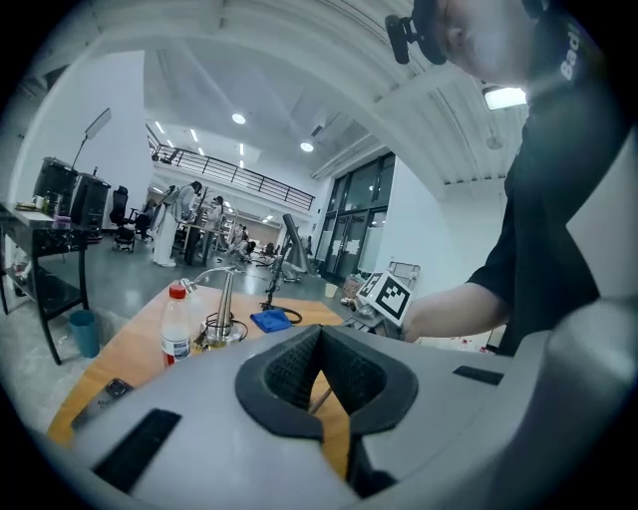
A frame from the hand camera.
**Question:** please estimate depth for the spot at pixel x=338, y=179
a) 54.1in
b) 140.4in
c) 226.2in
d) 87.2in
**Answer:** c)

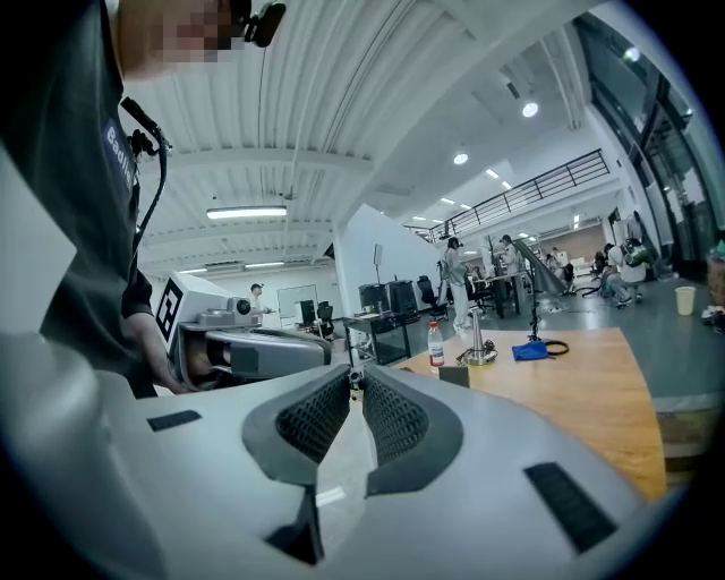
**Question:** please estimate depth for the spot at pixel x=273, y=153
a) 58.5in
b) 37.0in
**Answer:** a)

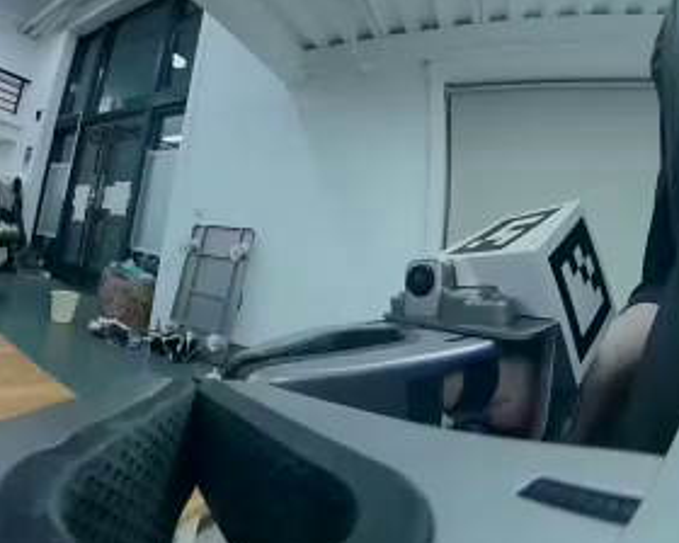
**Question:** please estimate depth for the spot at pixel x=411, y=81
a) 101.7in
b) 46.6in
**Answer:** a)

